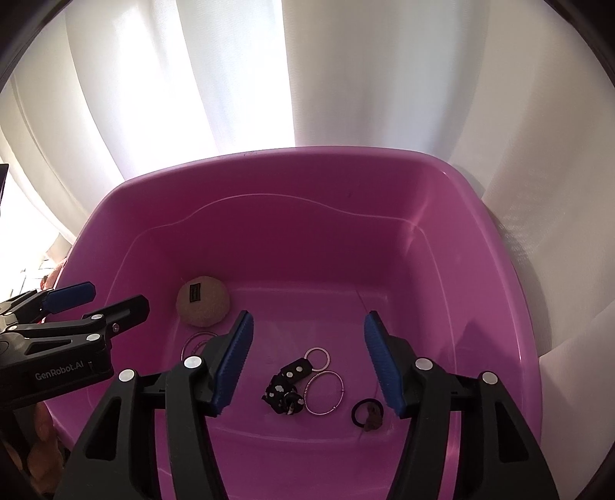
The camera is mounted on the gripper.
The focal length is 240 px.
<question>camera to the point at x=451, y=223 longer than camera to the point at x=354, y=167?</question>
<answer>no</answer>
<question>For this photo, is the point at x=486, y=361 or the point at x=485, y=183 closer to the camera? Reply in plain English.</question>
<answer>The point at x=486, y=361 sits closer.</answer>
<question>ok so the point at x=196, y=270 and the point at x=492, y=279, which one is further away from the camera in this shot
Reply in plain English.</question>
<answer>The point at x=196, y=270, I'd say.</answer>
<question>What is the distance between the camera and the point at x=366, y=202? Reply in plain English.</question>
<answer>Approximately 20.2 cm.</answer>
<question>Between the point at x=366, y=202 and the point at x=492, y=279, how far is it? Reply in plain English.</question>
<answer>Just about 12.6 cm.</answer>
